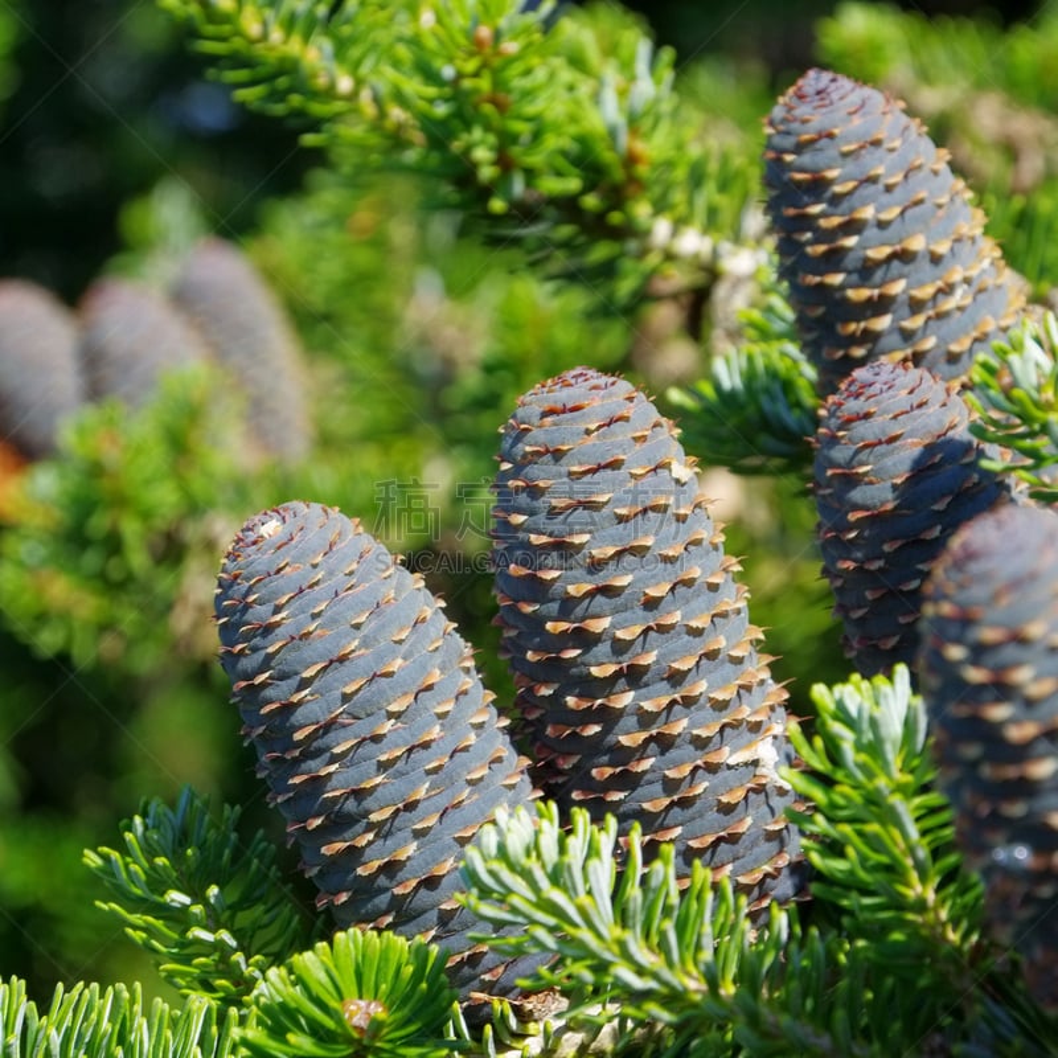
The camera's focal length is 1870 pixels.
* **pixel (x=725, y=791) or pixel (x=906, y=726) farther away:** pixel (x=725, y=791)
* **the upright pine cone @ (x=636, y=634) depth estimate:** 190 millimeters
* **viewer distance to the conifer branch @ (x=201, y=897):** 200 millimeters
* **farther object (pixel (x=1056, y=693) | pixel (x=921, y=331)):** pixel (x=921, y=331)
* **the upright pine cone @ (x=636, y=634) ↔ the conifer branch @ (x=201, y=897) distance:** 55 millimeters
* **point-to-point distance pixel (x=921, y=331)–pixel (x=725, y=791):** 60 millimeters
